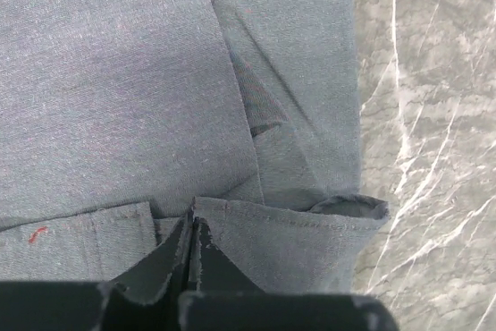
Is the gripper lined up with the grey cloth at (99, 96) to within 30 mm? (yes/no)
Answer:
No.
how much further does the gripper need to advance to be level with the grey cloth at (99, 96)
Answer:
43 mm.
